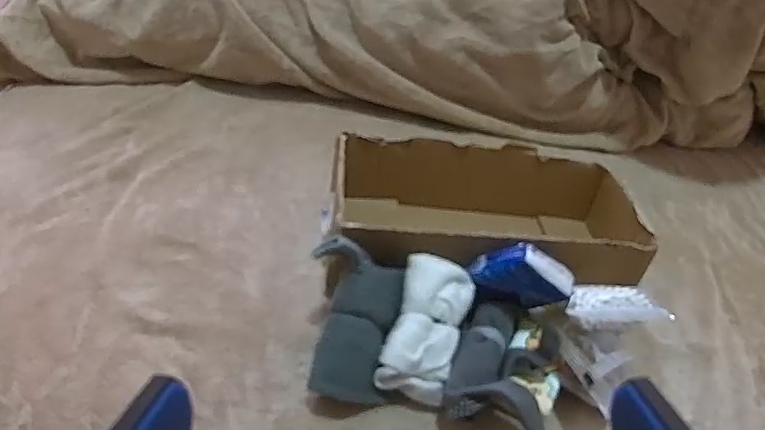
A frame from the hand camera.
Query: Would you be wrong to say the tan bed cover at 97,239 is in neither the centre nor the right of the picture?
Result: no
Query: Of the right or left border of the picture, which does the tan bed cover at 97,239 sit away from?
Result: right
